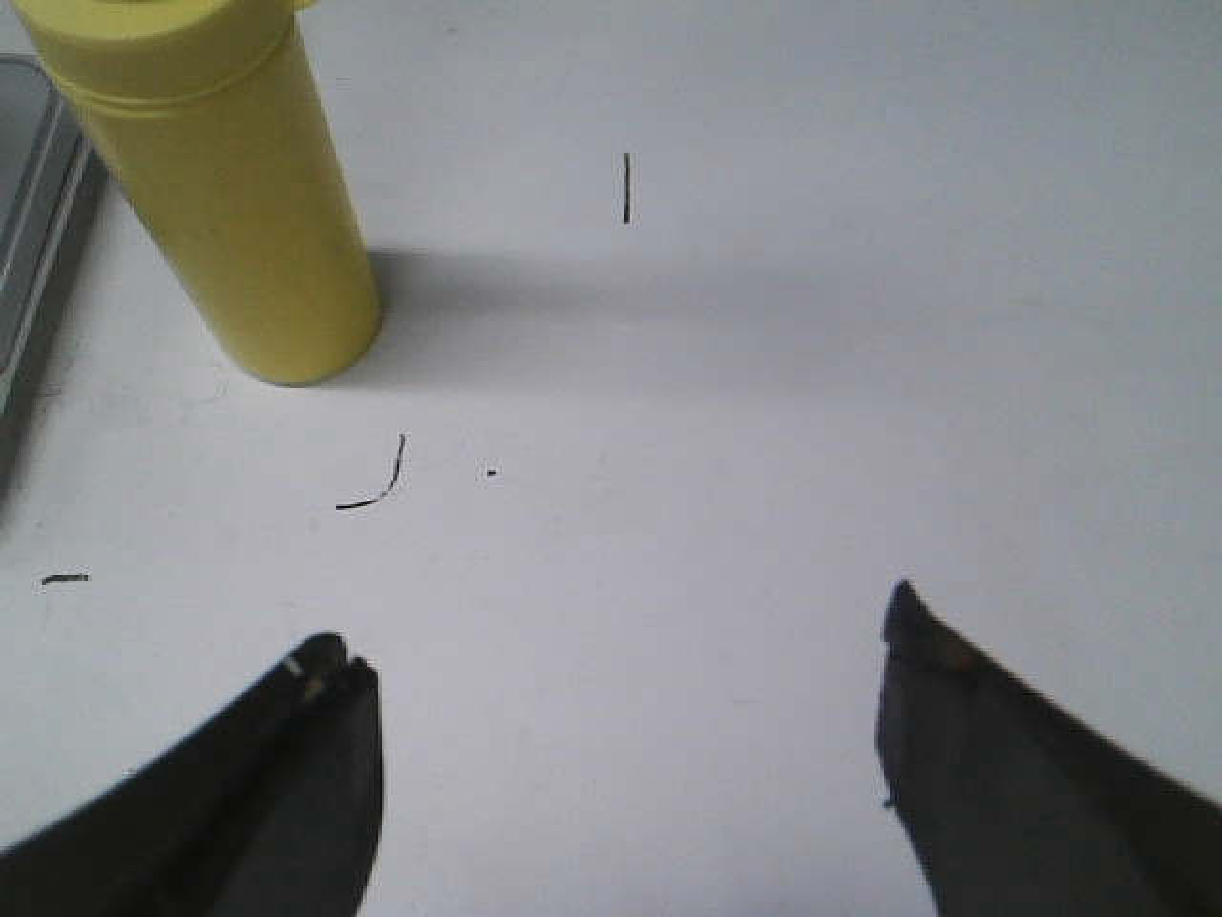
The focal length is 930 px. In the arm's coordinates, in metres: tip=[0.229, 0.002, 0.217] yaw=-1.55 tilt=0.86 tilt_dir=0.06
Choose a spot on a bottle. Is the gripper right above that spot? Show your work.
Bottle: pixel (193, 96)
Where the gripper would land: (652, 849)
Gap right in the picture ≈ -0.104 m
Gap up in the picture ≈ 0.160 m
Picture right, in the arm's axes = (cos(yaw), sin(yaw)) = (cos(-1.55), sin(-1.55)) = (0.021, -1.000)
Picture up, in the arm's axes = (-sin(yaw), cos(yaw)) = (1.000, 0.021)
Move = gap right * picture right + gap up * picture up = -0.104 * (0.021, -1.000) + 0.160 * (1.000, 0.021) = (0.158, 0.107) m
New position = tip + move = (0.229, 0.002) + (0.158, 0.107) = (0.387, 0.109) m
Length of the move = sqrt(0.158^2 + 0.107^2) = 0.191 m
Lined up (within 0.02 m)? 0.191 >= 0.02, so no
